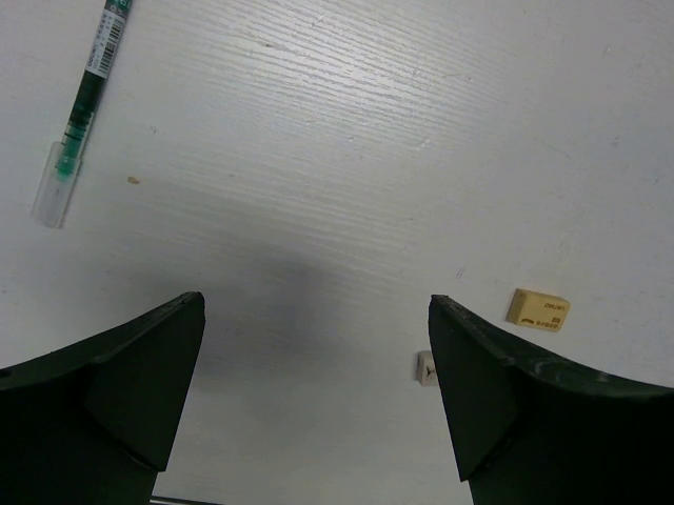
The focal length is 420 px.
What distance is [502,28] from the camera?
0.740 ft

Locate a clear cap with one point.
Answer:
(54, 194)

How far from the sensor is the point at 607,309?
282 millimetres

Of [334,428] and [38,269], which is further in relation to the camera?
[334,428]

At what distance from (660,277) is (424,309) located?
0.553 ft

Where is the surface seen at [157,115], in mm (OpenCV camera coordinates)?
(-90, -74, 216)

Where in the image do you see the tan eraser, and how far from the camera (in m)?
[538,308], 0.261 m

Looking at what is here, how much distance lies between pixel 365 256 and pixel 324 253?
0.025 meters

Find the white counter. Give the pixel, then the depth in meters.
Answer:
[369, 158], 0.235 meters

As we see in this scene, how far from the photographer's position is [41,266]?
0.750 feet

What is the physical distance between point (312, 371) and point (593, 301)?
196 mm

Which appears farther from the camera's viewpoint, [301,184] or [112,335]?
[301,184]

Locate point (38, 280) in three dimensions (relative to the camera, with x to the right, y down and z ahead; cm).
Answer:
(-16.4, 1.3, 23.0)

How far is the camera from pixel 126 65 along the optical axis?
0.208 m

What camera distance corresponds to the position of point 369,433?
285 mm

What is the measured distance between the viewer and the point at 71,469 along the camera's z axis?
0.248 ft

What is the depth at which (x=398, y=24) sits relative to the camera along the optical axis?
0.219m

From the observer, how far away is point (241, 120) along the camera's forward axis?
221mm

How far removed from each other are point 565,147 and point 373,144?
119 millimetres

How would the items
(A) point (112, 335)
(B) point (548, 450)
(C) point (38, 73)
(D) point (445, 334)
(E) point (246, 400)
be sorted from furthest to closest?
1. (E) point (246, 400)
2. (C) point (38, 73)
3. (D) point (445, 334)
4. (A) point (112, 335)
5. (B) point (548, 450)
